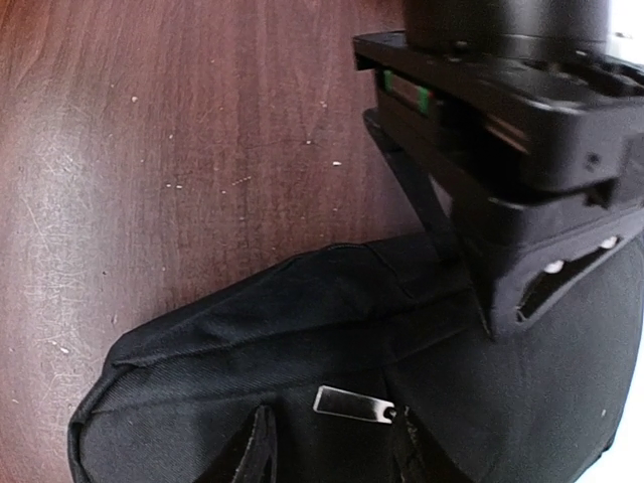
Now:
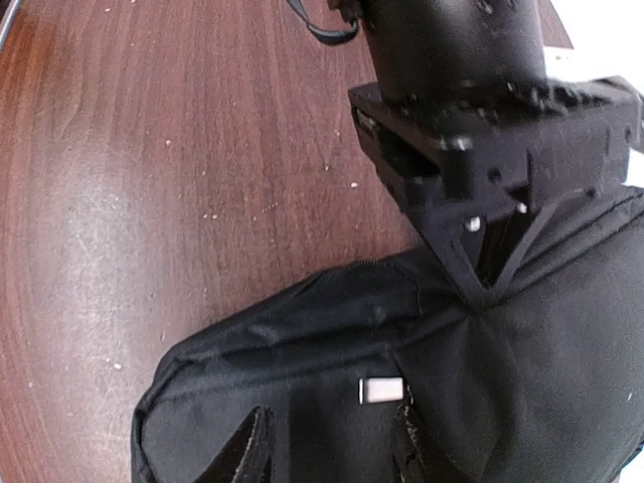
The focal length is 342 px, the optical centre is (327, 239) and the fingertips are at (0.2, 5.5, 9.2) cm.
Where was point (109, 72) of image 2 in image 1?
[77, 17]
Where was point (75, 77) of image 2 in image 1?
[41, 20]
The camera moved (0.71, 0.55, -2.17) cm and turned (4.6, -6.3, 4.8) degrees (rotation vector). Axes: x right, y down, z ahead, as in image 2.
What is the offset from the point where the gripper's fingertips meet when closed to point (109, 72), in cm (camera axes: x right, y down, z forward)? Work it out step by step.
Match in image 1: (77, 17)
Lens distortion: too large to triangulate
Estimated depth ≈ 18.9 cm
Right of the camera ≈ -15.5 cm
Down from the camera ≈ -11.9 cm
From the fingertips = (right, down, depth) - fingertips = (-15.5, -11.9, 18.9) - (0.2, 5.5, 9.2) = (-15.7, -17.4, 9.7) cm
If I closed now, would that point be between the fingertips? no
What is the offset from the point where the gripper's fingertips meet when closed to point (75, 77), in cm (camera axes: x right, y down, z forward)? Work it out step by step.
Match in image 1: (41, 20)
Lens distortion: too large to triangulate
Estimated depth ≈ 18.1 cm
Right of the camera ≈ -18.2 cm
Down from the camera ≈ -11.7 cm
From the fingertips = (right, down, depth) - fingertips = (-18.2, -11.7, 18.1) - (0.2, 5.5, 9.2) = (-18.4, -17.2, 8.9) cm
If I closed now, would that point be between the fingertips? no
